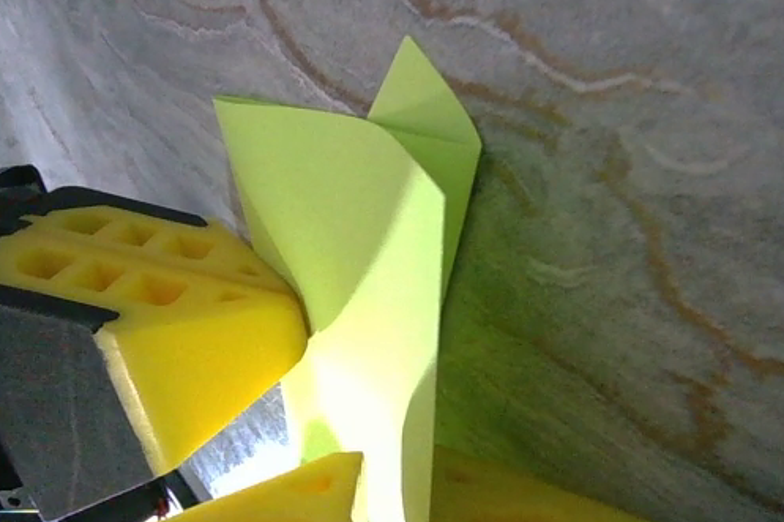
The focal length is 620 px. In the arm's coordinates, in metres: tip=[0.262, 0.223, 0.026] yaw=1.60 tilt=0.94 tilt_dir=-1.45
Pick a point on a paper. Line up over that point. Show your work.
Paper: pixel (354, 202)
Going straight down, the gripper lands at: (455, 435)
Offset right in the image ≈ -0.021 m
Offset up in the image ≈ 0.036 m
Image right, in the arm's axes = (cos(yaw), sin(yaw)) = (cos(1.60), sin(1.60)) = (-0.029, 1.000)
Image up, in the arm's axes = (-sin(yaw), cos(yaw)) = (-1.000, -0.029)
Move = offset right × image right + offset up × image up = -0.021 × (-0.029, 1.000) + 0.036 × (-1.000, -0.029) = (-0.035, -0.022) m
Goal = tip + move = (0.262, 0.223) + (-0.035, -0.022) = (0.227, 0.201) m
Distance to move = √((-0.035)² + (-0.022)²) = 0.041 m
Already lined up (within 0.02 m)? 0.041 ≥ 0.02, so no
